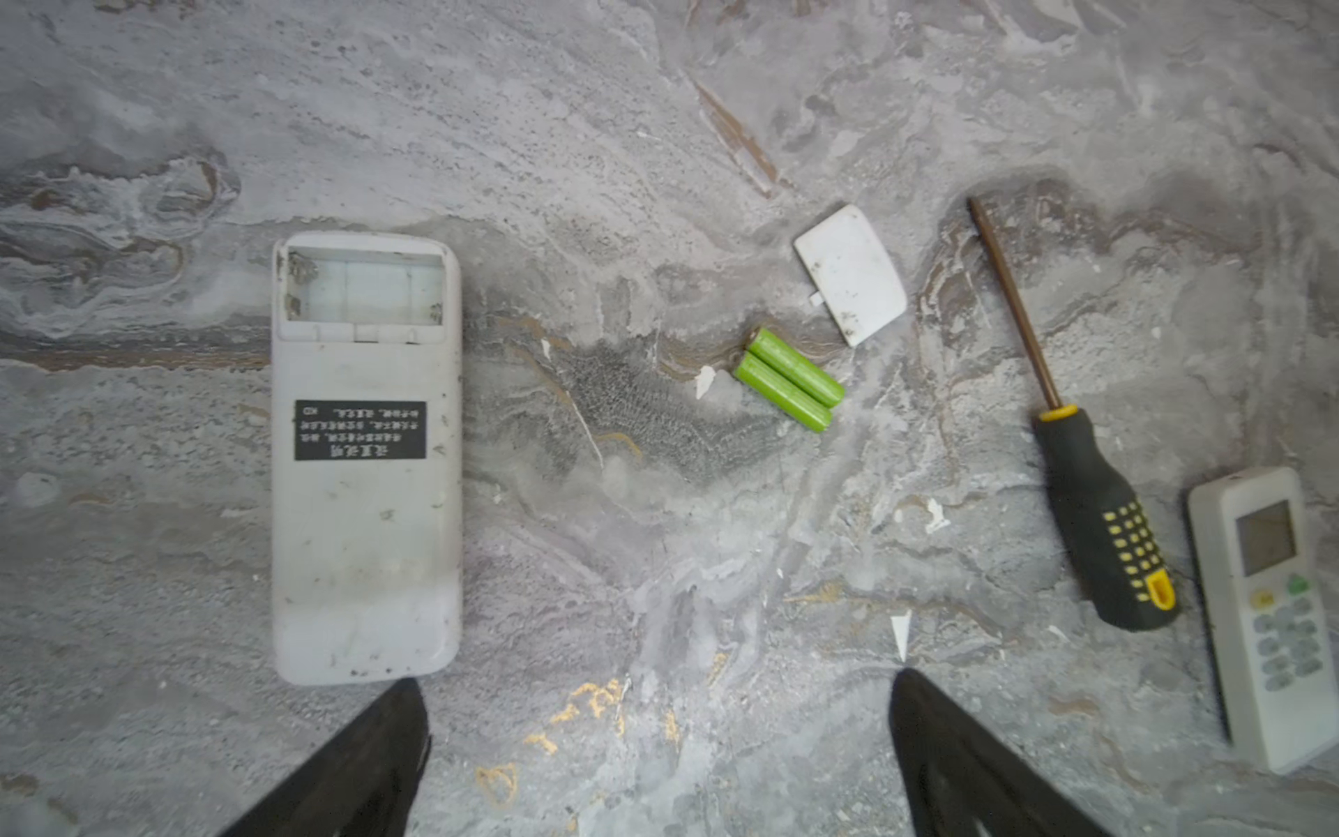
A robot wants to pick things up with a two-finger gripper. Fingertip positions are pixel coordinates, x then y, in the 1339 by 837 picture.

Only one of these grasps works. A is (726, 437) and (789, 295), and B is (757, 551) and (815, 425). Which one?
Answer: A

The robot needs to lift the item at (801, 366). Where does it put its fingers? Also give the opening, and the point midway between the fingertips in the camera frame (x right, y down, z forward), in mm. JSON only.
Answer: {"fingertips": [[757, 430], [808, 335]], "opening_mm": 43, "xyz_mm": [52, -19, 191]}

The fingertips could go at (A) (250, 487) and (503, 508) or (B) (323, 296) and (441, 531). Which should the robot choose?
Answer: A

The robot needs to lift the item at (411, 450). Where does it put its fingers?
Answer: [[254, 455], [500, 451]]

